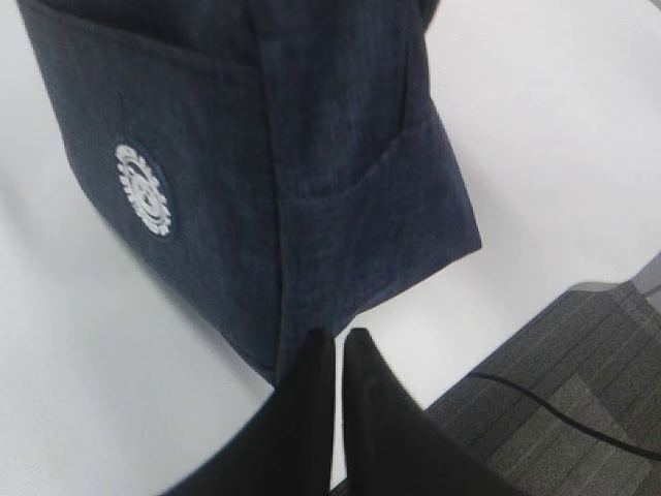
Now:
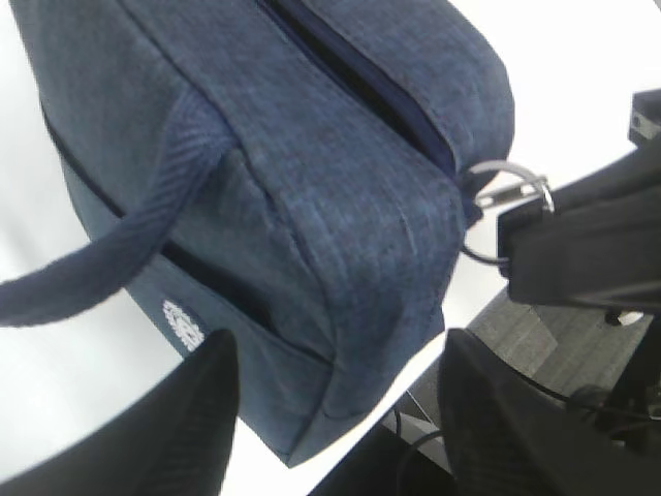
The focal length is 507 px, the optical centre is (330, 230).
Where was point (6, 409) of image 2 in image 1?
out of view
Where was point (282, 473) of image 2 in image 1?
hidden
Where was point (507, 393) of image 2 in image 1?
on the gripper
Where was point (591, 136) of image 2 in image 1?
[643, 149]
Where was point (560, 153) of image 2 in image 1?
[608, 161]
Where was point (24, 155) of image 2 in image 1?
[31, 110]
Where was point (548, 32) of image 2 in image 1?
[582, 56]
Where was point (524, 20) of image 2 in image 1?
[554, 44]
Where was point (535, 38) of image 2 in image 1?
[568, 60]
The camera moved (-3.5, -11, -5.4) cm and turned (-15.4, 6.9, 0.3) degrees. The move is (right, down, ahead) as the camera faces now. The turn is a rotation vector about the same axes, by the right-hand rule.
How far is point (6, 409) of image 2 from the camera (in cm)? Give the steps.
Same point in image 1: out of view, so can't triangulate
Estimated depth ~ 28.9 cm
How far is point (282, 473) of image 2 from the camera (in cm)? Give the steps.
Same point in image 1: hidden, so can't triangulate
Estimated depth ~ 33.7 cm
